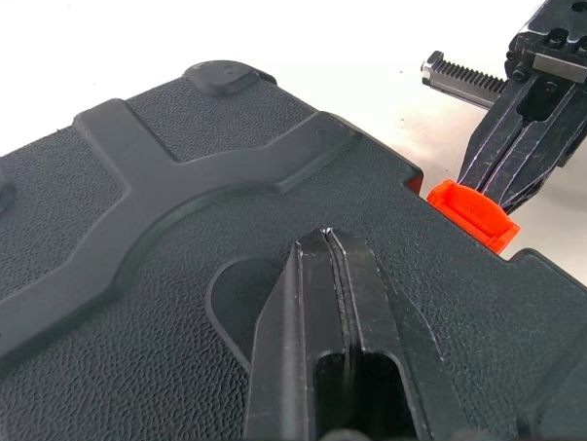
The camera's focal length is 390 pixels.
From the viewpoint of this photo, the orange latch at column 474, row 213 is 119 millimetres away.
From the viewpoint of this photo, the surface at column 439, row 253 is 109 millimetres away.
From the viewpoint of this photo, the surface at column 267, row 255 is 108 millimetres away.
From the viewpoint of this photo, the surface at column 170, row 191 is 121 millimetres away.
